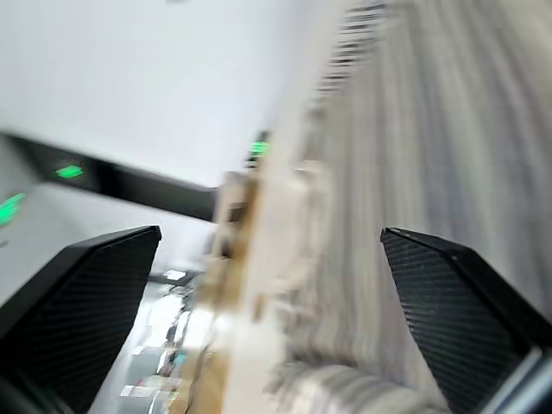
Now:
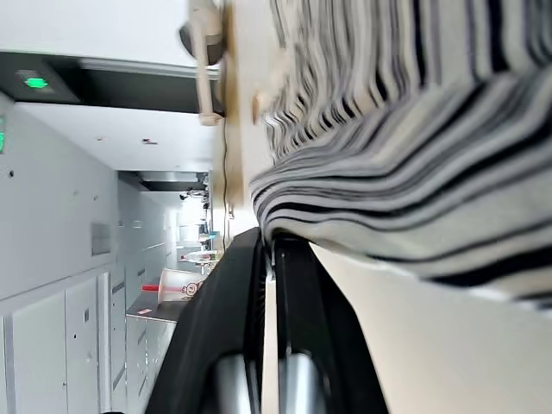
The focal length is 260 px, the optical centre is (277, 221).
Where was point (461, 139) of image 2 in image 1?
out of view
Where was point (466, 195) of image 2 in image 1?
out of view
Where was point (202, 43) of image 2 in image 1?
[226, 205]
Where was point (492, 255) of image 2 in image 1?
out of view
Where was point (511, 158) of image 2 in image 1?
out of view
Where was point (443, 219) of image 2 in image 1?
out of view
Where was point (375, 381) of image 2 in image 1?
on the gripper
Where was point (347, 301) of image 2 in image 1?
on the gripper
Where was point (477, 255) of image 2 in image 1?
out of view
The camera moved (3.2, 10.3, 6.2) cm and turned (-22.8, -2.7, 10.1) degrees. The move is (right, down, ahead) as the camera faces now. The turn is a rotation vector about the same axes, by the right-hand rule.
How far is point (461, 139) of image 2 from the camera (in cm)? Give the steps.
Same point in image 1: out of view, so can't triangulate
Depth by eye: about 8.7 cm
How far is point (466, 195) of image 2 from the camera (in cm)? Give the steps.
Same point in image 1: out of view, so can't triangulate
Depth by eye: about 8.3 cm
